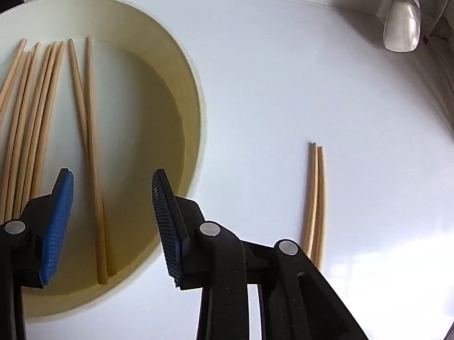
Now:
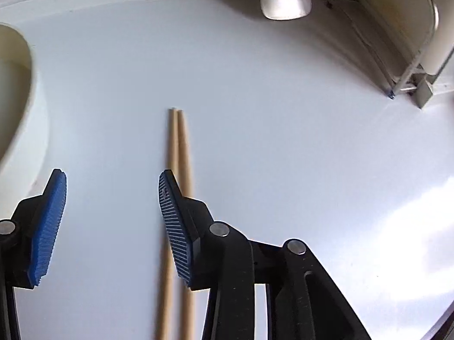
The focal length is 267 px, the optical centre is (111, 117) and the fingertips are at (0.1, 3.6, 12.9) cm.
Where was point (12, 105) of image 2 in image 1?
[132, 106]
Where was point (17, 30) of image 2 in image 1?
[142, 10]
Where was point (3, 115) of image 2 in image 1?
[119, 117]
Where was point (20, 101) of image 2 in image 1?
[142, 102]
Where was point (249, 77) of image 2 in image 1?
[372, 114]
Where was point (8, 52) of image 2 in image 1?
[118, 36]
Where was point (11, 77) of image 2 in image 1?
[125, 68]
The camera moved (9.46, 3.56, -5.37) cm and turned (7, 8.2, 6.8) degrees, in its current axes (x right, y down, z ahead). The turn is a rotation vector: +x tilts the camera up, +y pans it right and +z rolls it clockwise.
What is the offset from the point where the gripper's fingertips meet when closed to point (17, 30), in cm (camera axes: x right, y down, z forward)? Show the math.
In image 1: (142, 10)
Lens distortion: too large to triangulate
Estimated depth ≈ 26.3 cm
Right of the camera ≈ -10.2 cm
Down from the camera ≈ -9.3 cm
Offset = (right, down, depth) - fingertips = (-10.2, -9.3, 26.3) - (0.1, 3.6, 12.9) = (-10.3, -12.9, 13.4) cm
Would the fingertips close on that exact spot? no
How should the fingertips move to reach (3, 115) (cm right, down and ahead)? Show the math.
In image 1: (119, 117)
Lens distortion: too large to triangulate
Estimated depth ≈ 27.6 cm
Right of the camera ≈ -11.9 cm
Down from the camera ≈ -0.1 cm
Offset = (right, down, depth) - fingertips = (-11.9, -0.1, 27.6) - (0.1, 3.6, 12.9) = (-12.0, -3.7, 14.7) cm
Would the fingertips close on that exact spot? no
